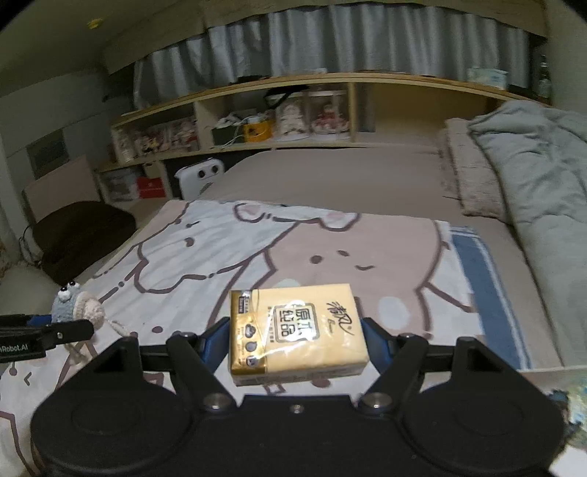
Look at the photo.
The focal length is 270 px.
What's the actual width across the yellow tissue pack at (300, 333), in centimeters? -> approximately 6.0 centimeters
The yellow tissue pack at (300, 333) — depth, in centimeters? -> approximately 11.9 centimeters
